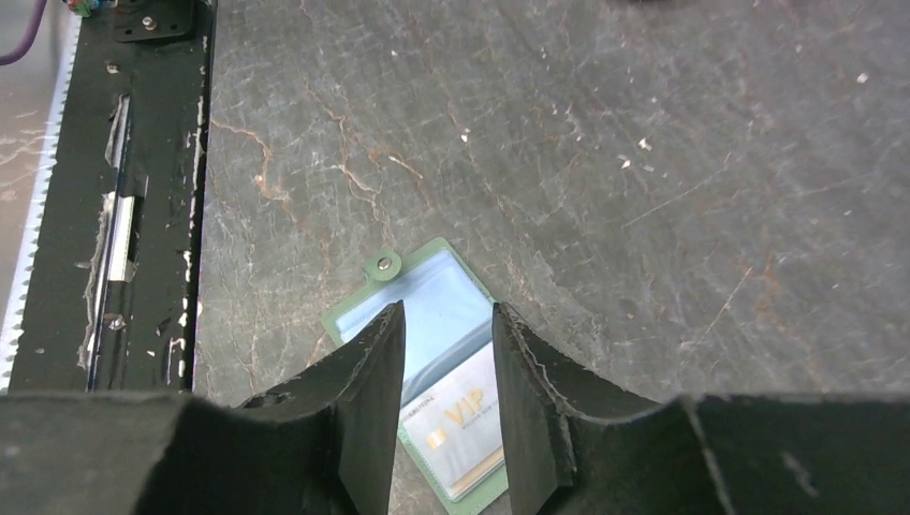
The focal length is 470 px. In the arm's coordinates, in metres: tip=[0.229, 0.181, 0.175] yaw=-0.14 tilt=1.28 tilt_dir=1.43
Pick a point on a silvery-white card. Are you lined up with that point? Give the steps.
Silvery-white card: pixel (450, 418)
Where the gripper would land if lowered straight down: (448, 379)
Offset right in the picture ~ 0.001 m
Offset up in the picture ~ -0.024 m
Picture right, in the arm's axes = (cos(yaw), sin(yaw)) = (cos(-0.14), sin(-0.14)) = (0.990, -0.140)
Picture up, in the arm's axes = (-sin(yaw), cos(yaw)) = (0.140, 0.990)
Move = offset right * picture right + offset up * picture up = 0.001 * (0.990, -0.140) + (-0.024) * (0.140, 0.990) = (-0.002, -0.024) m
New position = tip + move = (0.229, 0.181) + (-0.002, -0.024) = (0.227, 0.157) m
Distance to move = sqrt((-0.002)**2 + (-0.024)**2) = 0.024 m
Lined up (within 0.02 m)? 0.024 >= 0.02, so no
